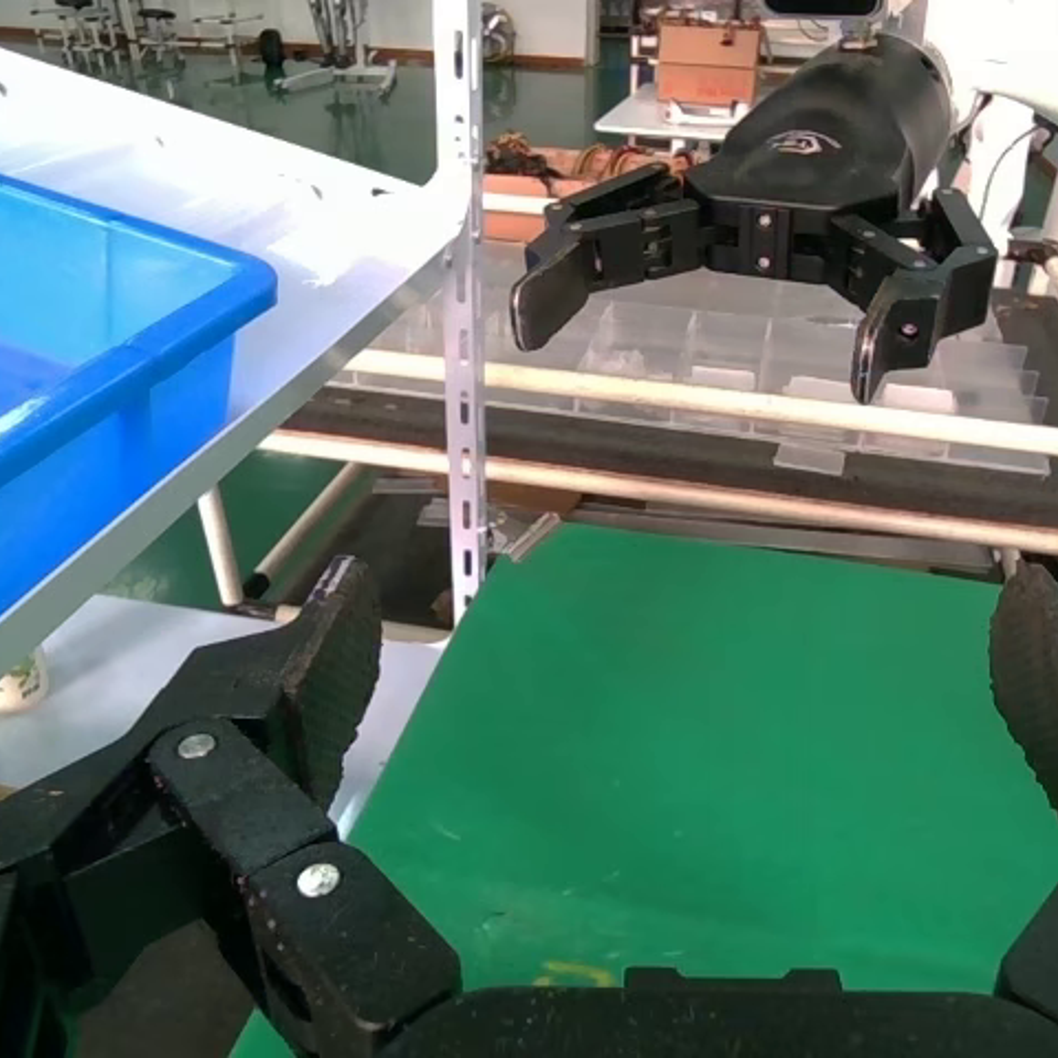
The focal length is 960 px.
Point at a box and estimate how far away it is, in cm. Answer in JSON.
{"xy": [704, 54], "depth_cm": 290.5}
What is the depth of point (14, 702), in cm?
78.0
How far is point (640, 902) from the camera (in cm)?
53.0
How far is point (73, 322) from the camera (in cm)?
39.3
